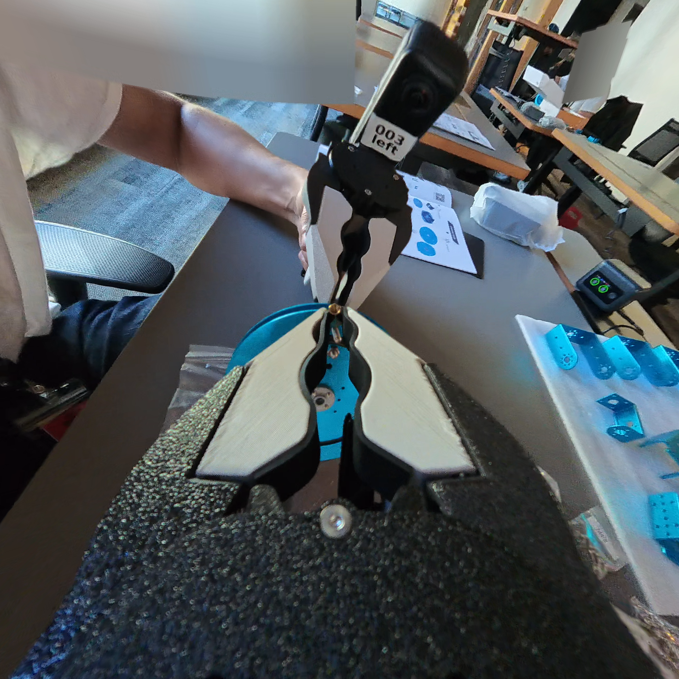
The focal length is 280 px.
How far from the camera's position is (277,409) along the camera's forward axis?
7.9cm

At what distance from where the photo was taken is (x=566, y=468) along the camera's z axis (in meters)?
0.277

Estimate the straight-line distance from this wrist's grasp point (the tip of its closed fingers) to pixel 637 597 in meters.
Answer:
0.323

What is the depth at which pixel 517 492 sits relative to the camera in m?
0.060

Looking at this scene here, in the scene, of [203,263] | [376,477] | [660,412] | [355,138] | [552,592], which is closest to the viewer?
[552,592]

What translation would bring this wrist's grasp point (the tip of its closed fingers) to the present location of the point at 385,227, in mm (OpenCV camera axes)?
(36, -70, 65)

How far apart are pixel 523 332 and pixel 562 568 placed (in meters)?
0.406

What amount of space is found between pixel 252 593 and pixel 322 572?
0.43 inches

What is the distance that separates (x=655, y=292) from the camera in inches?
52.75

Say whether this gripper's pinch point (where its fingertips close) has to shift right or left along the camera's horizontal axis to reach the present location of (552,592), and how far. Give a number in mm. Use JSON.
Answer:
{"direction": "right", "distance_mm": 33}

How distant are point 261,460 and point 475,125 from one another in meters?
1.520

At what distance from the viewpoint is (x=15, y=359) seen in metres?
0.284

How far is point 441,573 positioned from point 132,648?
0.045 m

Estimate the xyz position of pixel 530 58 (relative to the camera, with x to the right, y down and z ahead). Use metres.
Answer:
(2.005, -2.947, 2.988)

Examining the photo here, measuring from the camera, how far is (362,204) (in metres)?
0.225

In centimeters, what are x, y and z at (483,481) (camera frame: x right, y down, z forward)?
(3.1, 3.1, 6.2)

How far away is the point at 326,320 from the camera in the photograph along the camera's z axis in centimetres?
12.5

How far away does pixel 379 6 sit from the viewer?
15.637 ft

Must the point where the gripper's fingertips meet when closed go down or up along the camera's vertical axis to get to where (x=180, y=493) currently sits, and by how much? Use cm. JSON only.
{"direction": "down", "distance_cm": 4.7}

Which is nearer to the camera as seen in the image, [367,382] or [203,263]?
[367,382]

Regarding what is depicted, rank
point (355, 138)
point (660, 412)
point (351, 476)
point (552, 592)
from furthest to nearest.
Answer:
point (660, 412), point (355, 138), point (351, 476), point (552, 592)

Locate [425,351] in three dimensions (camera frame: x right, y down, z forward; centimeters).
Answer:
(9.7, 1.4, 32.1)

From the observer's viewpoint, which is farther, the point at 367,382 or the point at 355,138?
the point at 355,138

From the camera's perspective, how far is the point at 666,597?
0.733 ft

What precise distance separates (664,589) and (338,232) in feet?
1.236

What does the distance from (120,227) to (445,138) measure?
4.683 feet

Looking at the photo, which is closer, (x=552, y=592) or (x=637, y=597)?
(x=552, y=592)
